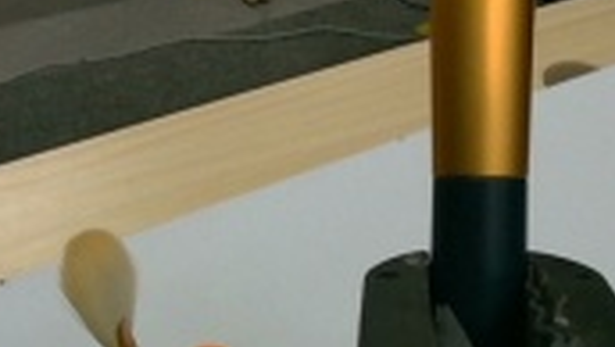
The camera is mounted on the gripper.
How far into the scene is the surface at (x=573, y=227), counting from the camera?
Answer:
Approx. 36.2 centimetres.
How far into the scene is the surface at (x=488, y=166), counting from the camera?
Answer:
Approx. 8.7 centimetres.
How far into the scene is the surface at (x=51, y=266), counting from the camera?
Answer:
Approx. 34.5 centimetres.
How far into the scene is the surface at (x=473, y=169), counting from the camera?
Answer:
Approx. 8.8 centimetres.
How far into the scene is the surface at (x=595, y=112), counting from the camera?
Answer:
Approx. 42.9 centimetres.
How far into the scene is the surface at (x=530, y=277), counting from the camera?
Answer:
Approx. 9.2 centimetres.
